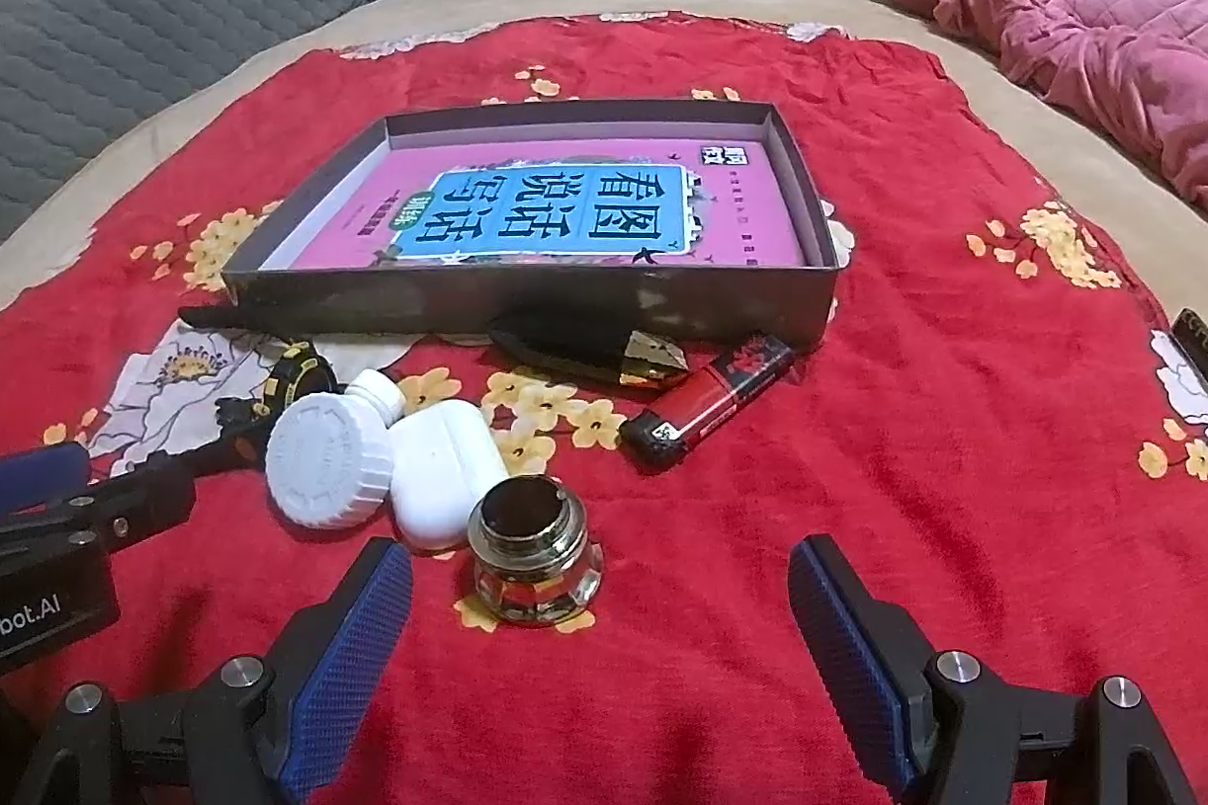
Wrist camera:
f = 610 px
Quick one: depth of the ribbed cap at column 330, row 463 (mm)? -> 198mm
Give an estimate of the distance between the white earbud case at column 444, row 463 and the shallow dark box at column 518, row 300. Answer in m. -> 0.084m
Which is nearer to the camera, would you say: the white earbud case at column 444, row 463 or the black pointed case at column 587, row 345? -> the white earbud case
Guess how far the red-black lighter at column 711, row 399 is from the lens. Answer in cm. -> 23.2cm
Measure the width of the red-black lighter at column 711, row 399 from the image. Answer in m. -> 0.023m
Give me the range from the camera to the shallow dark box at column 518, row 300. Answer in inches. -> 10.3in
